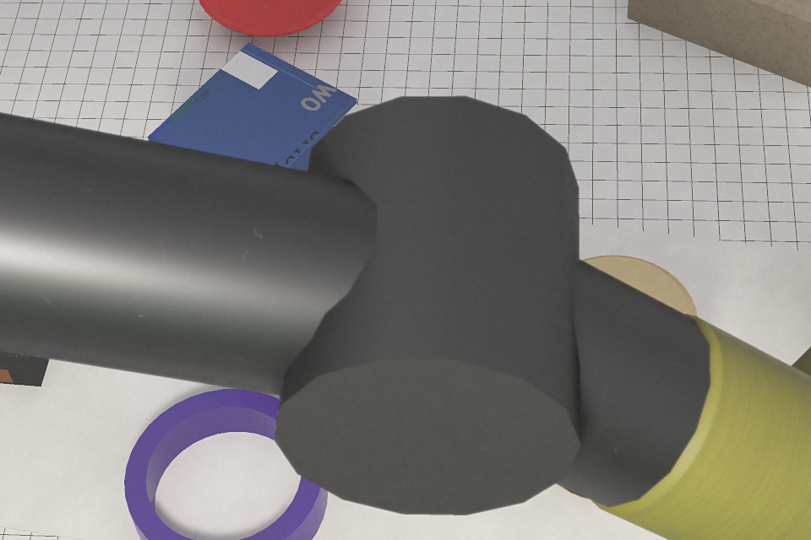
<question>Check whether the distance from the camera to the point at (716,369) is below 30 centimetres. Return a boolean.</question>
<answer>False</answer>
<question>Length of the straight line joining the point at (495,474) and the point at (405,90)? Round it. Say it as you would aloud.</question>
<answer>Sixty centimetres</answer>
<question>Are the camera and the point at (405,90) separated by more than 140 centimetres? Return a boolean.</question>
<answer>False</answer>
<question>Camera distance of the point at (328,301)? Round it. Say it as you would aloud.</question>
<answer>Forty centimetres</answer>
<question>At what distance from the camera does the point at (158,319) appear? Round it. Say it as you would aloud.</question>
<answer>Forty centimetres</answer>
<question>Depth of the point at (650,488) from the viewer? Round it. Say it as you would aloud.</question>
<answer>Forty-five centimetres</answer>
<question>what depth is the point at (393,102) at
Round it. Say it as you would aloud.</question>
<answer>Forty-four centimetres</answer>
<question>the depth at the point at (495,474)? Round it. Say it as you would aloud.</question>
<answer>Forty-three centimetres</answer>
